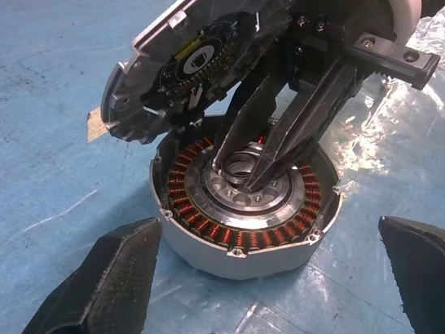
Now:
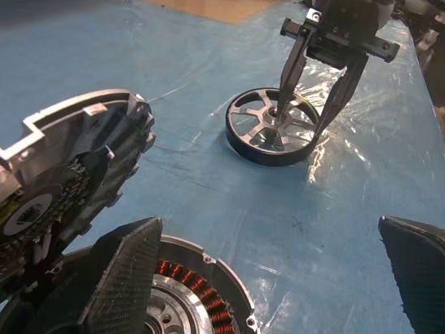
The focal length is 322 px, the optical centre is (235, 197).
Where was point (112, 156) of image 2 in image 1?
[257, 29]
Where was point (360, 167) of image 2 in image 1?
[431, 106]
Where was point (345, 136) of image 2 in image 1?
hidden
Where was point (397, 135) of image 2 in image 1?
out of view
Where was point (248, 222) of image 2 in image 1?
hidden
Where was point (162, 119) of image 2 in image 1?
hidden
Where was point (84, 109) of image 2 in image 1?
out of view
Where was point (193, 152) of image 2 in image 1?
hidden
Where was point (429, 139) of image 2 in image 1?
out of view
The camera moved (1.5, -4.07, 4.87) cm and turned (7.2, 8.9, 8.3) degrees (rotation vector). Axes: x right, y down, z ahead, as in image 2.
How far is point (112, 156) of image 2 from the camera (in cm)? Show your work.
Match in image 1: (257, 29)
Lens distortion: small
Corrected for the turn = (257, 29) rotated by (-7.2, -8.9, -8.3) degrees = (187, 79)
Shift in y = 79 - 156 = -77 px
Pixels from centre = 79 - 197 = -118 px
Depth = (focal length * move down - pixels from centre * move ahead) / shift = (322 * (-4.07) - (-118) * 4.87) / (-77) = (-1310.54 - (-574.66)) / (-77) = -735.88 / (-77) = 9.6 cm
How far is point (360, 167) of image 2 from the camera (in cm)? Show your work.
Match in image 1: (431, 106)
Lens distortion: small
Corrected for the turn = (431, 106) rotated by (-7.2, -8.9, -8.3) degrees = (353, 132)
Shift in y = 132 - 167 = -35 px
Pixels from centre = 132 - 197 = -65 px
Depth = (focal length * move down - pixels from centre * move ahead) / shift = (322 * (-4.07) - (-65) * 4.87) / (-35) = (-1310.54 - (-316.55)) / (-35) = -993.99 / (-35) = 28.4 cm
